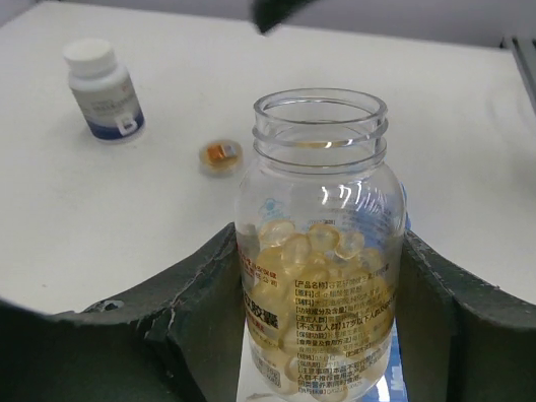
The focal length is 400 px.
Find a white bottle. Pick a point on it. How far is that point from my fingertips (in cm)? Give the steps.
Where the fingertips would meet: at (322, 234), depth ~ 14.9 cm
White bottle: at (102, 87), depth ~ 34.2 cm
Ahead = object depth - fingertip depth = 34.2 - 14.9 = 19.3 cm
Right of the fingertips ~ -19.1 cm
Down from the fingertips ~ -10.3 cm
Distance = sqrt(ahead**2 + right**2 + down**2) = sqrt(19.3**2 + (-19.1)**2 + (-10.3)**2) = 29.0 cm
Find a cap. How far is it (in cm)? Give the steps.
Position in the image: (90, 57)
Edges: (68, 62), (113, 50)
Span in pixels = sqrt((113 - 68)**2 + (62 - 50)**2) = 47 px
Physical span ~ 3.7 cm
Distance = focal length * physical span / span in pixels = 400 * 3.7 / 47 = 31.5 cm
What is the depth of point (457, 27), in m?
0.59
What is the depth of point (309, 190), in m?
0.10
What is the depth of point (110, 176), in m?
0.36
